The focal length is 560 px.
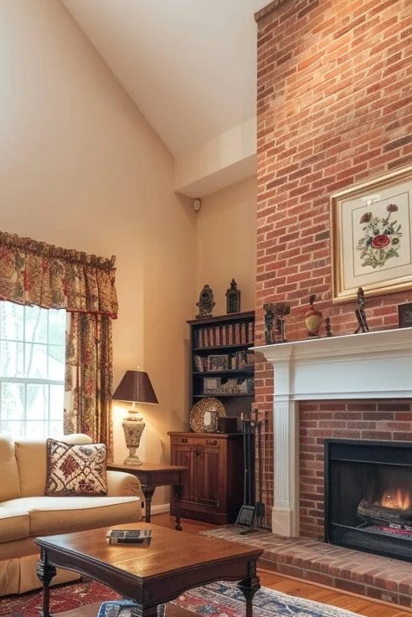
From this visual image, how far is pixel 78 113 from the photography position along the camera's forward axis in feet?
17.1

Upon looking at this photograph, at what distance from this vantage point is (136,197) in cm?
562

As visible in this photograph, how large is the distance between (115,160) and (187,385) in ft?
7.65

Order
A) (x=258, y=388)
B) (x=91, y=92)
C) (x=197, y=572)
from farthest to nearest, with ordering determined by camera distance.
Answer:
1. (x=91, y=92)
2. (x=258, y=388)
3. (x=197, y=572)

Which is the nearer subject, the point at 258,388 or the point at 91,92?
the point at 258,388

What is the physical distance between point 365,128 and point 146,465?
3081 mm

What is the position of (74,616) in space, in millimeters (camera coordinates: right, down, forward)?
(-562, 1317, 2208)

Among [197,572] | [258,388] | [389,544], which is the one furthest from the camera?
[258,388]

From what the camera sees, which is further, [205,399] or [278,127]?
[205,399]

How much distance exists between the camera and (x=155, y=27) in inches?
200

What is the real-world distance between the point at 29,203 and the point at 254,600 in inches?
138

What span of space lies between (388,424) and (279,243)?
1.61 meters

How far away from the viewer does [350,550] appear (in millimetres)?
3599

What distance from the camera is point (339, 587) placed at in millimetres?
3155

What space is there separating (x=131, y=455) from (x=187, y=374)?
1246 millimetres

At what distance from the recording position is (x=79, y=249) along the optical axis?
500 cm

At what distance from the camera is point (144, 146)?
580cm

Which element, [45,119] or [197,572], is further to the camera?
[45,119]

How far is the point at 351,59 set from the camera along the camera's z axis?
4160mm

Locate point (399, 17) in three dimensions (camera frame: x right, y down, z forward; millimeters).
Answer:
(1218, -1827, 3934)

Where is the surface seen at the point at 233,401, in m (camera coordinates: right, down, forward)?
(0.26, 0.92, 5.43)

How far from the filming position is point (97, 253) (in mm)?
5163

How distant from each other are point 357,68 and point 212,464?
323 centimetres
